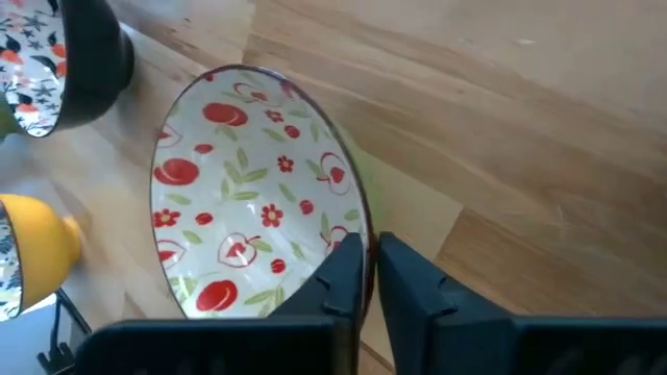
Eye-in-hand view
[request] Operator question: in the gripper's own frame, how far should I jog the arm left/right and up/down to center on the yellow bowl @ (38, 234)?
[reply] 0.282 metres to the left and 0.090 metres down
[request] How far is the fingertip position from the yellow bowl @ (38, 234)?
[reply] 0.342 metres
